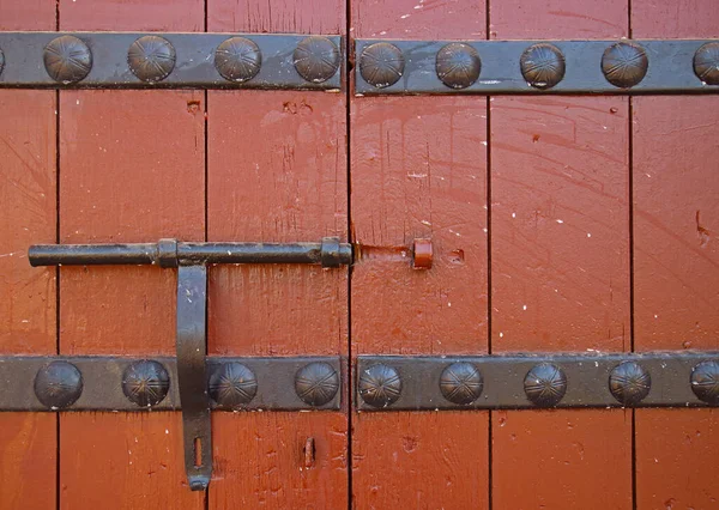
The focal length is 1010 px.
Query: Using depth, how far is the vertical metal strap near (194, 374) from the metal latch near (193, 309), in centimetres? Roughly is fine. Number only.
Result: 7
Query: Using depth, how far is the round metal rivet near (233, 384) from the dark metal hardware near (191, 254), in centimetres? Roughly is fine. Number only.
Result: 15
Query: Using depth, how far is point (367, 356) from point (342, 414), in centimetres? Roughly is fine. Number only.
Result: 7
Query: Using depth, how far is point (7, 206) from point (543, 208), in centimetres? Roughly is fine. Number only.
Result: 59
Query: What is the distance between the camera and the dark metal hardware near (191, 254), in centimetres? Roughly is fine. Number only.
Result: 109
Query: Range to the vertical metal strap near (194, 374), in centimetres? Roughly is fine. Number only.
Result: 108
